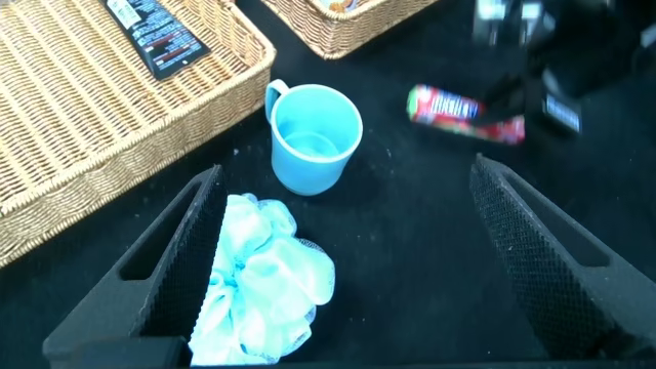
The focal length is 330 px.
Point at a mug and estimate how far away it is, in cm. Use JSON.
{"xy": [313, 114], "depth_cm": 32.4}
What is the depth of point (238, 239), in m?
0.232
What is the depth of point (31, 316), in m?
0.269
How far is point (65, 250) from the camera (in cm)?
29.3
